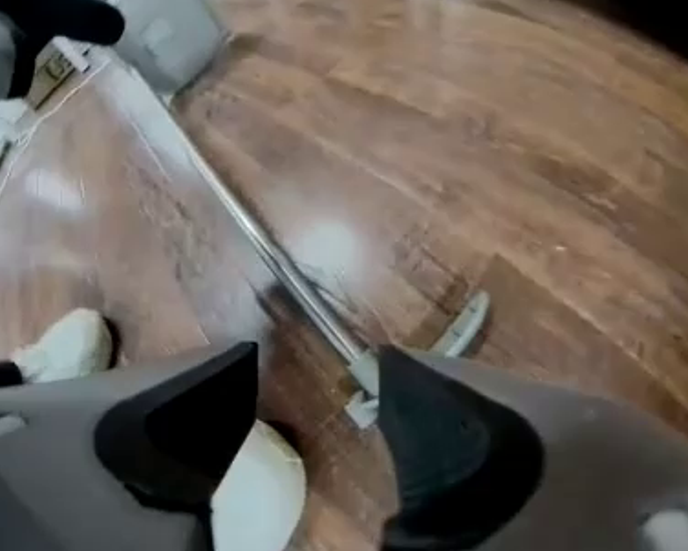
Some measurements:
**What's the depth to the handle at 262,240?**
About 26.4 centimeters.

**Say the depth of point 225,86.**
37.7 centimeters, roughly.

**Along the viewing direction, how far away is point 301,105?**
Maybe 32.1 centimeters.

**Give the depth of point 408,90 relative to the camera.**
I'd say 29.3 centimeters.

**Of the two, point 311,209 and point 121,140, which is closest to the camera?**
Point 311,209 sits closer.

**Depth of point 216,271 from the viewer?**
Roughly 26.7 centimeters.

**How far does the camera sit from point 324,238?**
Maybe 25.7 centimeters.

